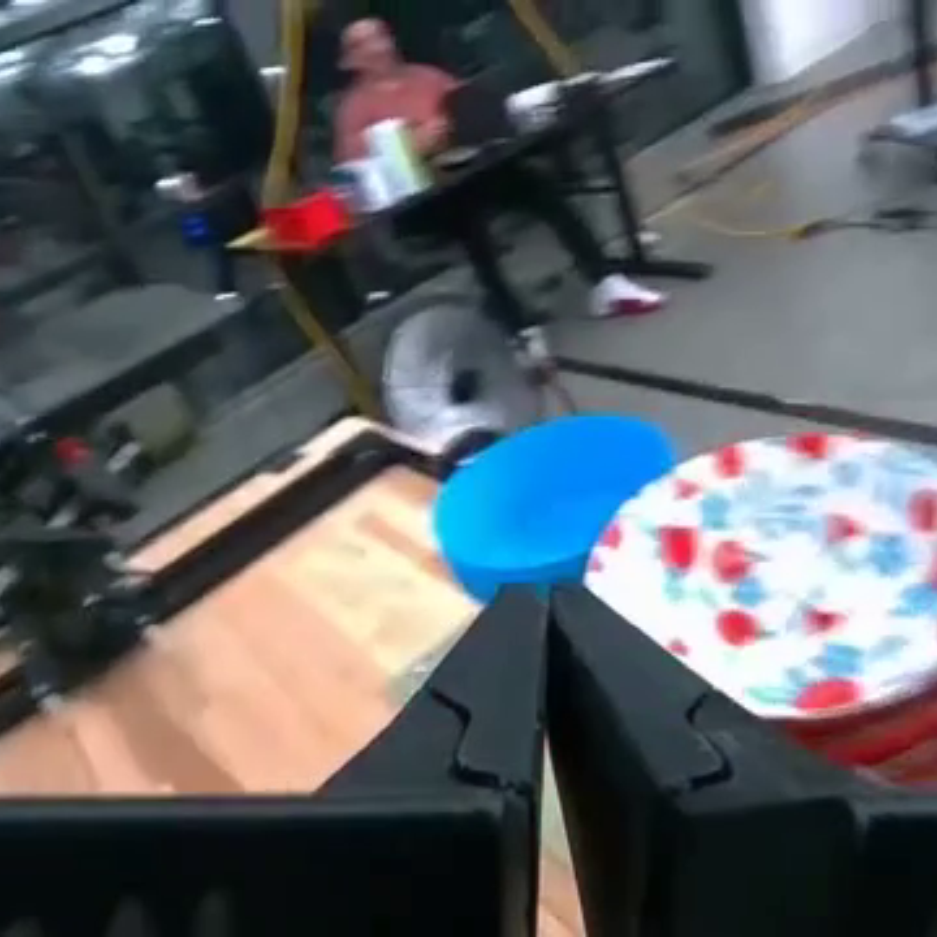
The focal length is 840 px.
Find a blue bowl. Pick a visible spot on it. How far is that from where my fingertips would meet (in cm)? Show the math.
Where the fingertips would meet: pixel (545, 614), depth ≈ 10.9 cm
Blue bowl: pixel (532, 503), depth ≈ 45.4 cm
Forward = object depth - fingertip depth = 45.4 - 10.9 = 34.5 cm
Right of the fingertips ≈ 2.7 cm
Down from the fingertips ≈ -0.1 cm
Total distance = sqrt(forward^2 + right^2 + down^2) = sqrt(34.5^2 + 2.7^2 + (-0.1)^2) = 34.6 cm
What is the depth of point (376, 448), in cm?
100.0
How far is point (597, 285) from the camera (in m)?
3.411
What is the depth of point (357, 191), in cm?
280.2
